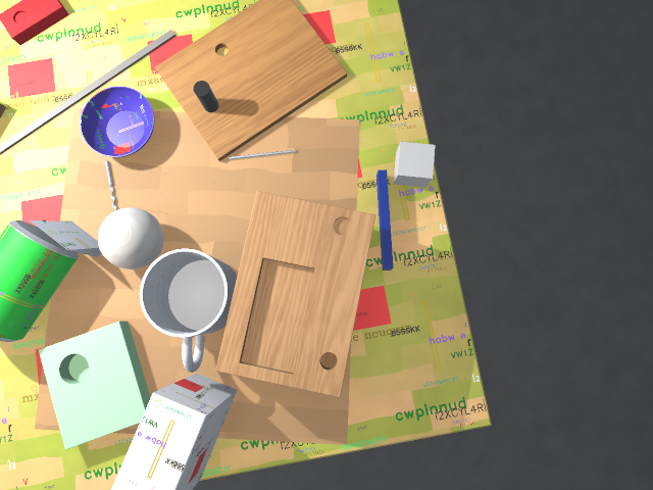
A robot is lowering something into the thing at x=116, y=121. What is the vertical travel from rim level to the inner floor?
24 millimeters

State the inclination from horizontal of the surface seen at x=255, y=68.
0 degrees

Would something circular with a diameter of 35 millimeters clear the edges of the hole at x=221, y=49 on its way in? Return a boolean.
False

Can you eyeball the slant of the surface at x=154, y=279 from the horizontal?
90 degrees

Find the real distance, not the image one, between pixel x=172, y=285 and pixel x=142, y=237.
74 millimeters

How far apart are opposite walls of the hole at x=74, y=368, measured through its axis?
32 millimeters

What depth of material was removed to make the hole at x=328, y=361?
20 millimeters

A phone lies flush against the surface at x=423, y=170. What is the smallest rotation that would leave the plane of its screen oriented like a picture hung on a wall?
90 degrees

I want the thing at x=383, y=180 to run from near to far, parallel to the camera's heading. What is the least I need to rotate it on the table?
0 degrees

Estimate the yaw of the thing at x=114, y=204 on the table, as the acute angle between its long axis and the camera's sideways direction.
76 degrees

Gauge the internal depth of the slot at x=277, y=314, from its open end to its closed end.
10 millimeters

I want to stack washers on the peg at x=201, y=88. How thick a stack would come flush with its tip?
44 millimeters

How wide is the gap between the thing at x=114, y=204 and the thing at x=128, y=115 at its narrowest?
13 millimeters

